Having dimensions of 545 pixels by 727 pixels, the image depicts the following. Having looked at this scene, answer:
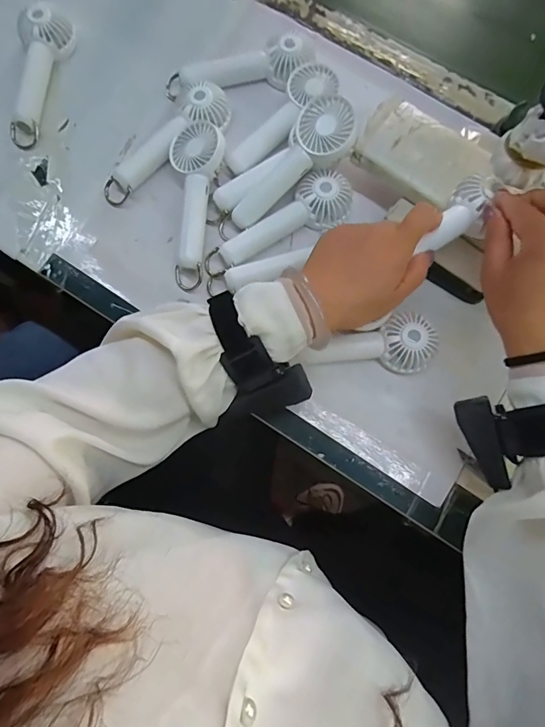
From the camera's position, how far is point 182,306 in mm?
330

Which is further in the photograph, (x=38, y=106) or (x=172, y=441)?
(x=38, y=106)

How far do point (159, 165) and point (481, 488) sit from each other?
17.58 inches

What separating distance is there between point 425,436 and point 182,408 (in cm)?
22.5

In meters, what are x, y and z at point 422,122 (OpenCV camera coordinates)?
(0.145, -0.232, 0.404)

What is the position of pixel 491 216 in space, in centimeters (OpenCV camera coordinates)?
(17.6, -11.8, 33.8)

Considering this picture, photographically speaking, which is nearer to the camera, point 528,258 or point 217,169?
point 528,258

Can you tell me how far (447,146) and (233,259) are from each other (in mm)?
229

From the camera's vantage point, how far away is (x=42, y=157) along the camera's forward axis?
17.90 inches

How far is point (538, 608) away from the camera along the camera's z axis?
0.277 m

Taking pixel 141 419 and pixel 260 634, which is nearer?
pixel 260 634

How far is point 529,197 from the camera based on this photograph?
1.082 ft

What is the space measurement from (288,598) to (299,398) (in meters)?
0.152

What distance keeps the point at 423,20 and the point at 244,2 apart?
0.235m

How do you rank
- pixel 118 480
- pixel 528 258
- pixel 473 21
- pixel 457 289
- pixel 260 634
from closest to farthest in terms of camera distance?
pixel 260 634
pixel 528 258
pixel 118 480
pixel 457 289
pixel 473 21

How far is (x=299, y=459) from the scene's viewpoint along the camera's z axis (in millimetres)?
1000

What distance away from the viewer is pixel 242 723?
0.607 feet

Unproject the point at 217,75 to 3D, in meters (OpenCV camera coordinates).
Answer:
(-0.059, -0.313, 0.458)

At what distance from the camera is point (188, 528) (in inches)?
10.27

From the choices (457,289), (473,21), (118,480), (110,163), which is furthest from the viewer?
(473,21)

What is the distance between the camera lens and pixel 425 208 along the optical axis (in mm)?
326

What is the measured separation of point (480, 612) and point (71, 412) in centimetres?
33.5

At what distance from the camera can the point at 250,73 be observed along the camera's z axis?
46.3cm
